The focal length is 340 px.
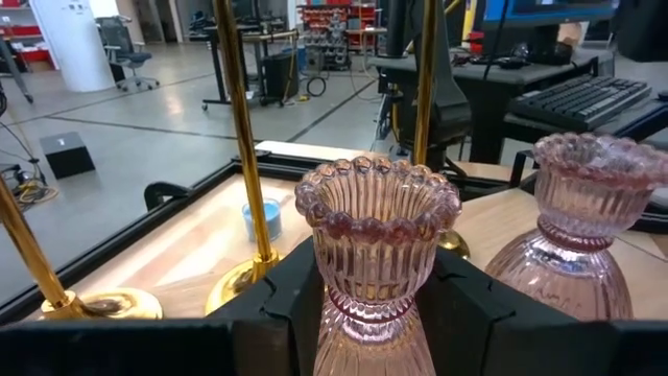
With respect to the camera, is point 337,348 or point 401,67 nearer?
point 337,348

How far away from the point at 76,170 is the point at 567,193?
3330mm

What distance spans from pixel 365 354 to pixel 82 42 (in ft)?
19.955

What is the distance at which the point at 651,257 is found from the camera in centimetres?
19.6

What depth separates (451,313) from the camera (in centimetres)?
7.5

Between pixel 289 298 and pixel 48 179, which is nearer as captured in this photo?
pixel 289 298

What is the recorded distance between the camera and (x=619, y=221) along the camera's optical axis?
0.108m

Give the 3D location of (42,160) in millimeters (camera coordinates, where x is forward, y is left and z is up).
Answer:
(2843, 2507, 263)

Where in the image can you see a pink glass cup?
(377, 256)

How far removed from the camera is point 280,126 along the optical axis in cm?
346.9

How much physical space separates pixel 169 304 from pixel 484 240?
0.329 metres

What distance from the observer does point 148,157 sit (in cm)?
290.4

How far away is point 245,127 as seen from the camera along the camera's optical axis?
0.134 metres

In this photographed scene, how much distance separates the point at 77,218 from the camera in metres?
2.075

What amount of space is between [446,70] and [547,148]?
0.408m

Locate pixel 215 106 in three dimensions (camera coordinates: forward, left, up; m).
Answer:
(4.264, 1.536, 1.078)

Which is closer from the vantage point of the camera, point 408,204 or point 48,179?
point 408,204

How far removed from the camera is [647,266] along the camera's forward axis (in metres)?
0.189
